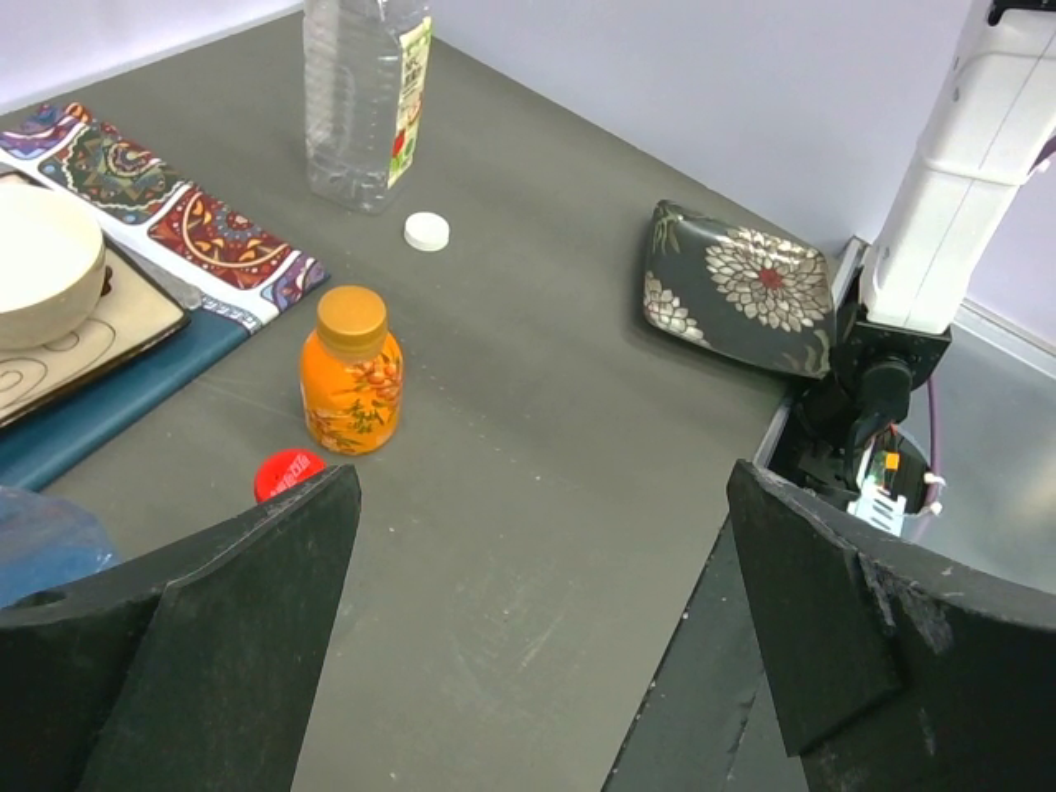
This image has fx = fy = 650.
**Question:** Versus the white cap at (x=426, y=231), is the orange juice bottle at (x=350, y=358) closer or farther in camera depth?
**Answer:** Closer

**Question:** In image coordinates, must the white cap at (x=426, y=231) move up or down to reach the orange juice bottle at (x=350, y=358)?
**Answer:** Down

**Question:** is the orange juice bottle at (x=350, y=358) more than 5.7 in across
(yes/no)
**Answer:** No

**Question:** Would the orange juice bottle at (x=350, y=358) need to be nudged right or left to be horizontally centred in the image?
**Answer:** Right

